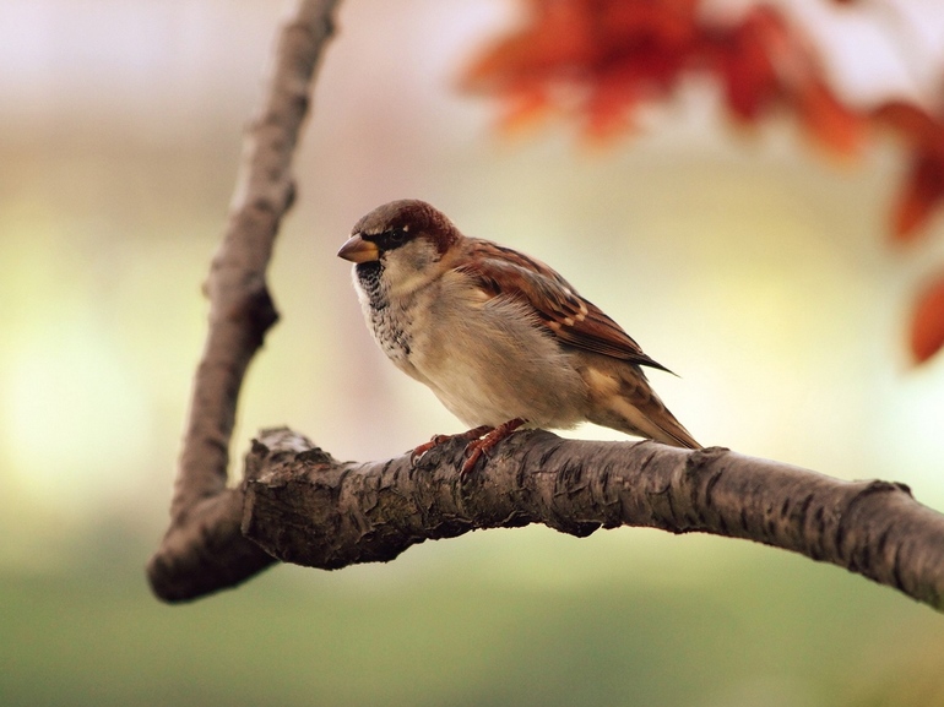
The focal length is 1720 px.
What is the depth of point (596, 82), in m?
0.553
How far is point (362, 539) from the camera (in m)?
0.441
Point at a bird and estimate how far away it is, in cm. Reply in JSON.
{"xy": [497, 333], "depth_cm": 53.5}
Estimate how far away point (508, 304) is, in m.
0.542
